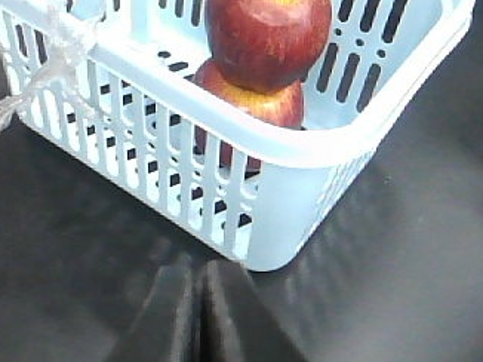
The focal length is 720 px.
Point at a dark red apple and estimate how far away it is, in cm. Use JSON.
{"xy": [267, 14], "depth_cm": 39.4}
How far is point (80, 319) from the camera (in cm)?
41.4
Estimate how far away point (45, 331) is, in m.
0.409
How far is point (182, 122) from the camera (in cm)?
36.0
